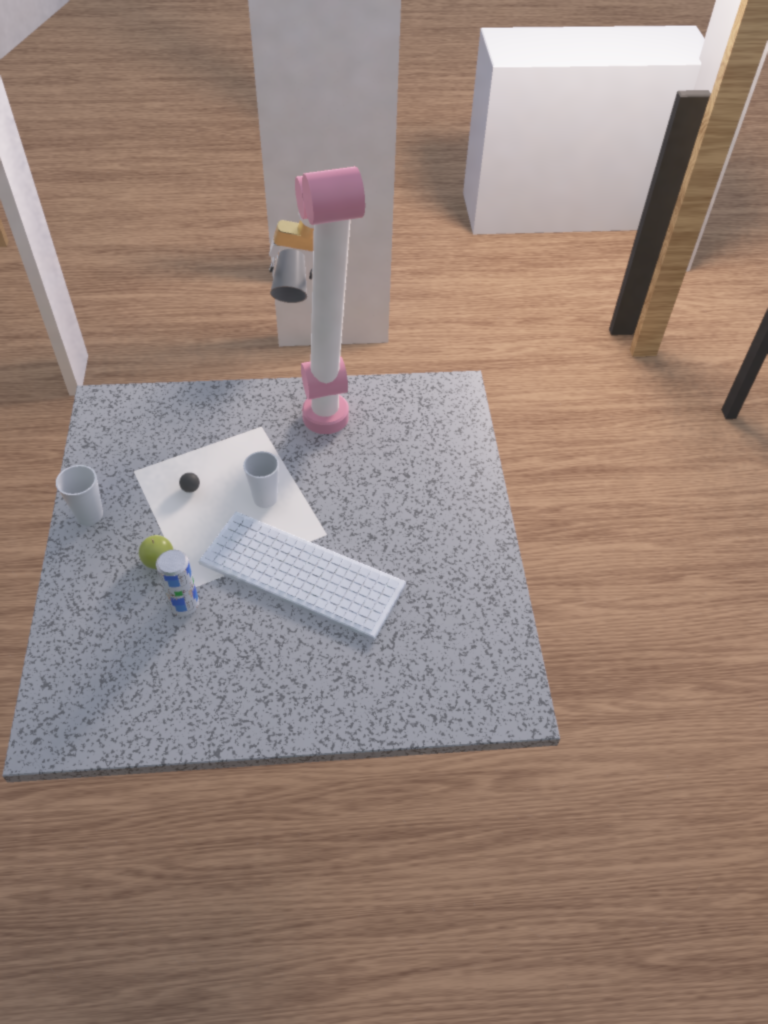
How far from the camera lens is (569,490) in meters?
2.816

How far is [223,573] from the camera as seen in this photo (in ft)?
5.270

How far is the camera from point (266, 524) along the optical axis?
1.669 meters

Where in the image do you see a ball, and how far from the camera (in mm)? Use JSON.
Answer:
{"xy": [189, 482], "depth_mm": 1701}

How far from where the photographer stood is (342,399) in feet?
6.074

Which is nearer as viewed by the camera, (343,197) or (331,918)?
(343,197)

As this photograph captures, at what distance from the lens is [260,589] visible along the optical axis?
5.205 ft

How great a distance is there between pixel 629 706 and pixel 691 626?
333 mm

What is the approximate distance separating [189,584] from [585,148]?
266.3 centimetres

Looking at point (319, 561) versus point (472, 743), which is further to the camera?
point (319, 561)

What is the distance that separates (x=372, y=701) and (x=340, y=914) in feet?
2.695

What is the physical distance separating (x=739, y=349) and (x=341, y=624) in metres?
2.338

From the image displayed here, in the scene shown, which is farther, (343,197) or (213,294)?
(213,294)

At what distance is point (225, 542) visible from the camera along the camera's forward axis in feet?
5.372

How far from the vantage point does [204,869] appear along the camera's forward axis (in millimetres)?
2070

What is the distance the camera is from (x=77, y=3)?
4913mm

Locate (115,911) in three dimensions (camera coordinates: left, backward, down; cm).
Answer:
(60.9, -200.9, 90.7)

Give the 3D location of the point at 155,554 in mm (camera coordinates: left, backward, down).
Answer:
(407, -1576, 76)
